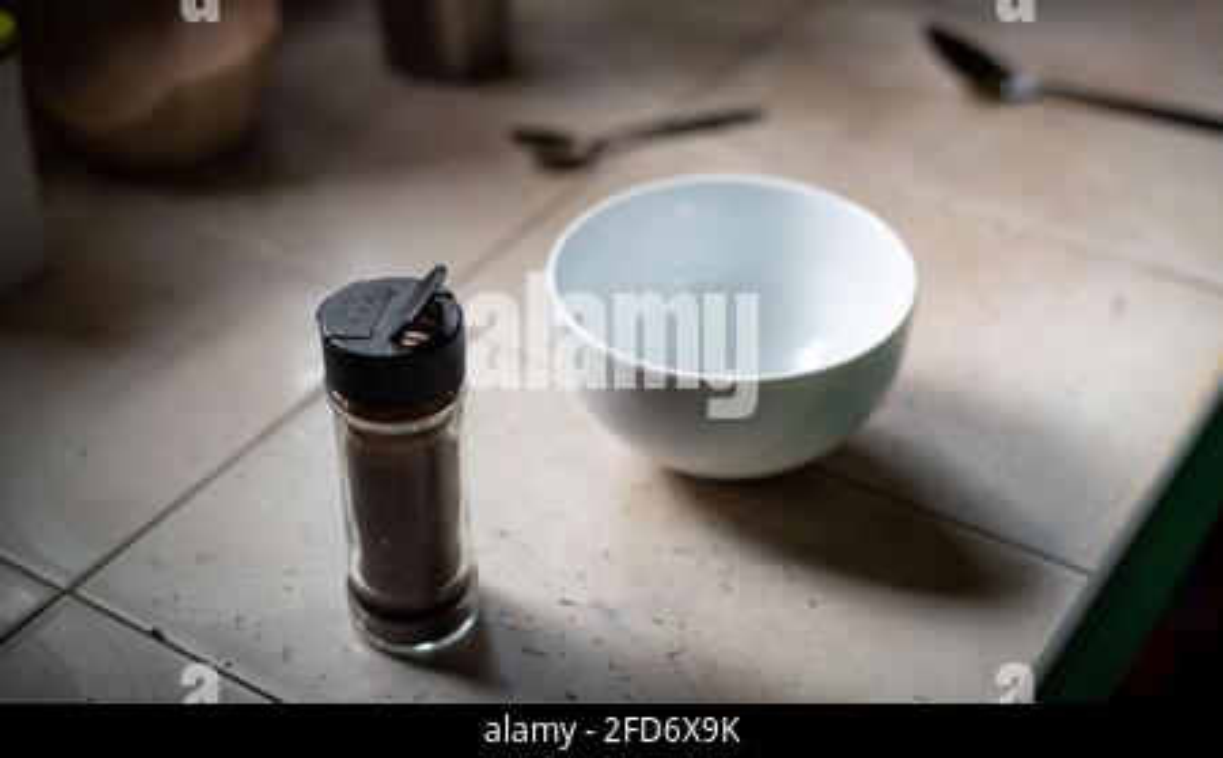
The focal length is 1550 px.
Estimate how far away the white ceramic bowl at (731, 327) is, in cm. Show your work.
Edges: (550, 296), (917, 296)
Physical size parallel to the image plane: about 20.8 cm
Size in pixels = 917 - 550 = 367 px
Distance = focal length * physical size / size in pixels = 1550 * 20.8 / 367 = 87.8 cm
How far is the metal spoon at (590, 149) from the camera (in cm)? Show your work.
Edges: (510, 139), (761, 118)
Physical size parallel to the image plane: about 18.8 cm
Size in pixels = sqrt((761 - 510)^2 + (139 - 118)^2) = 252 px
Distance = focal length * physical size / size in pixels = 1550 * 18.8 / 252 = 115.6 cm
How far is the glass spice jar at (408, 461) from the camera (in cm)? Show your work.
Edges: (386, 275), (430, 654)
Physical size parallel to the image plane: about 17.2 cm
Size in pixels = sqrt((430 - 386)^2 + (654 - 275)^2) = 382 px
Distance = focal length * physical size / size in pixels = 1550 * 17.2 / 382 = 69.8 cm
